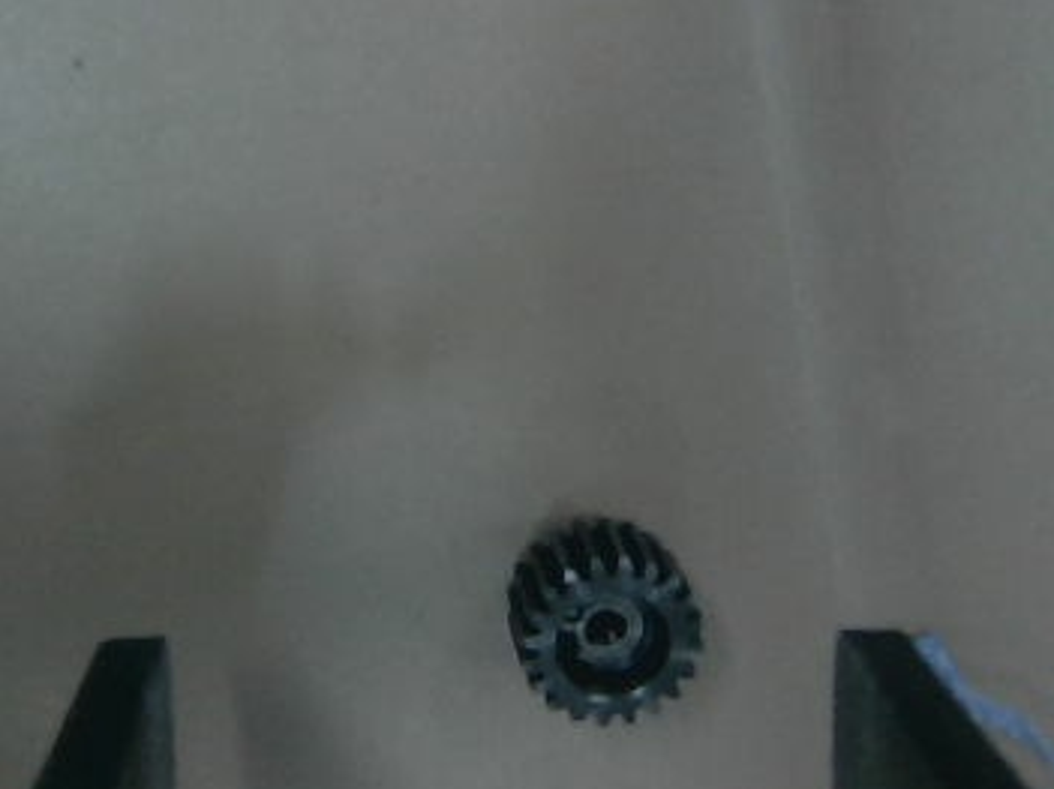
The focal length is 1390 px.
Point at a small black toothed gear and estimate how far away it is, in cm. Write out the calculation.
Position in the image: (605, 619)
Edges: (562, 529), (642, 707)
Size in pixels = √((642 − 562)² + (707 − 529)²) = 195 px
Physical size ≈ 2.3 cm
Distance from the camera = focal length × physical size / size in pixels = 1390 × 2.3 / 195 = 16.4 cm
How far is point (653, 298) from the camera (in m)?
0.16
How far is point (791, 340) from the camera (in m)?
0.17
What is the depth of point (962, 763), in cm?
12.1
